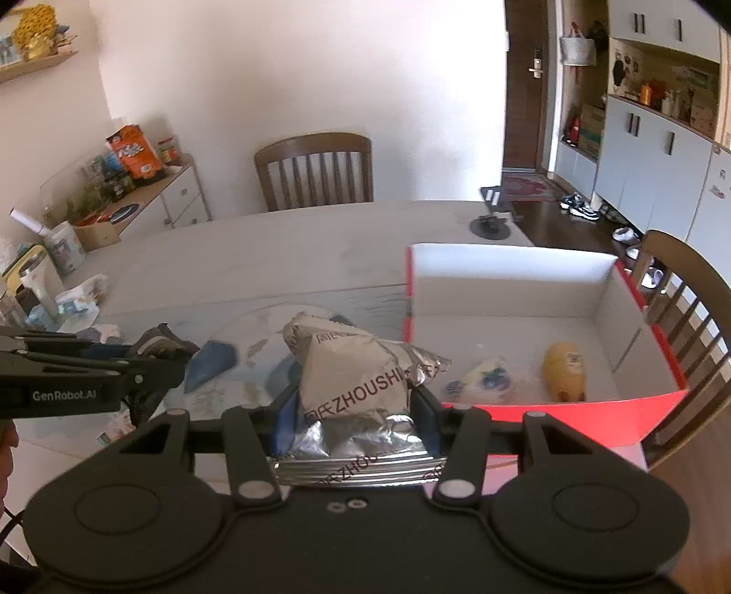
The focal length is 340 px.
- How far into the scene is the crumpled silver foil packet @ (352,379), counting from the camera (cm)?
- 12.7 cm
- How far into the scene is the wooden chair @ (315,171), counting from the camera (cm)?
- 126.8 cm
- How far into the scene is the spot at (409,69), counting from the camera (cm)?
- 100.6 cm
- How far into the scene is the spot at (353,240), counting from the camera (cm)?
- 60.9 cm
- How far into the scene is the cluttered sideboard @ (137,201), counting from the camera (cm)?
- 91.6 cm
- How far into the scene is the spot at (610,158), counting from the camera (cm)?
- 172.3 cm
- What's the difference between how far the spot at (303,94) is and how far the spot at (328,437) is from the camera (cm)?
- 95.1 cm
